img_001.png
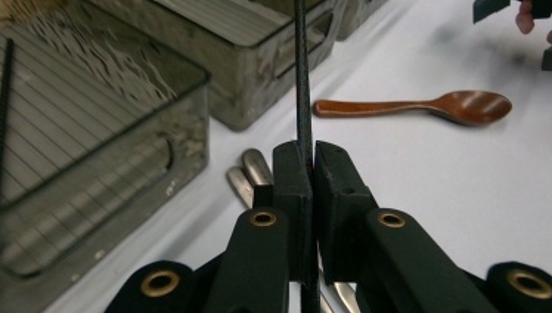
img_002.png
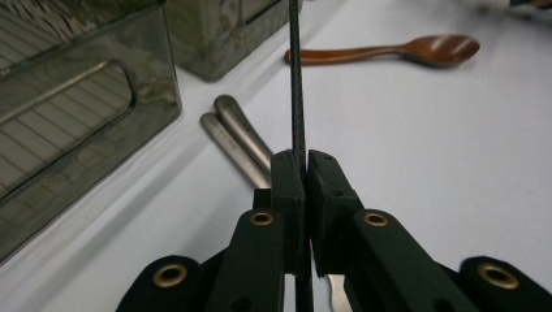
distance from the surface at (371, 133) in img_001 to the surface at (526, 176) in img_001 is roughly 12.8 cm
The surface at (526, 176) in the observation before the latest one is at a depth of 25.5 cm.
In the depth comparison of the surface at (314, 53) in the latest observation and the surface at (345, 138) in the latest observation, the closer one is the surface at (345, 138) in the latest observation.
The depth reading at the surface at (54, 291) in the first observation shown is 15.9 cm.
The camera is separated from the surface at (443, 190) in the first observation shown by 23.6 cm.
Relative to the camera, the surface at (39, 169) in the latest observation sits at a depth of 12.7 cm.
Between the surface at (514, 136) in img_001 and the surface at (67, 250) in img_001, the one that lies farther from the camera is the surface at (514, 136) in img_001.
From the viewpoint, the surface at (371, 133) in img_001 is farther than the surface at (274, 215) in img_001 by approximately 19.1 cm.
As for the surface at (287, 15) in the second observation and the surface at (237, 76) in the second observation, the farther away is the surface at (287, 15) in the second observation.
